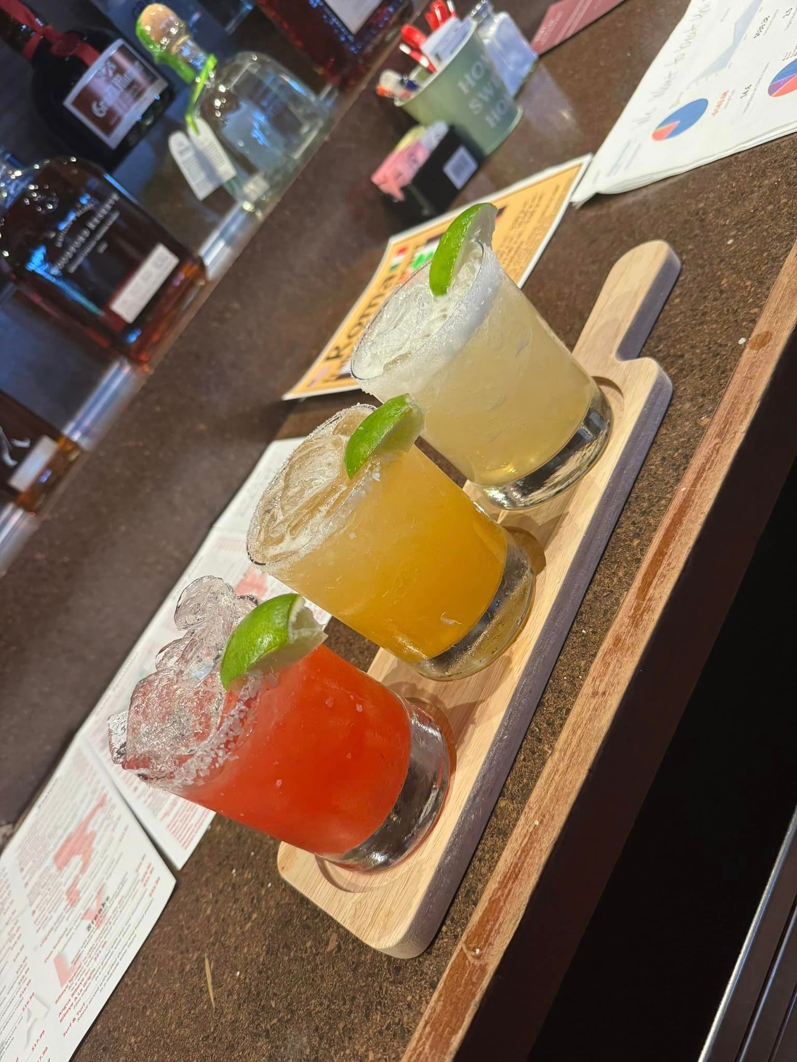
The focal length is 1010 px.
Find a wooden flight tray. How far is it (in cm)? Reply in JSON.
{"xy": [538, 644], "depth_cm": 35.9}
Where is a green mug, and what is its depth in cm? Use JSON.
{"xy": [466, 97], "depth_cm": 62.5}
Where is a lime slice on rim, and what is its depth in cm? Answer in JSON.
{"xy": [270, 637], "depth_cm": 29.1}
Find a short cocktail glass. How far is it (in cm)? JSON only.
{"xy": [285, 742], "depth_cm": 31.9}
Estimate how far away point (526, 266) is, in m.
0.52
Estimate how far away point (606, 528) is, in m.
0.38
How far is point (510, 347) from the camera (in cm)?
34.3
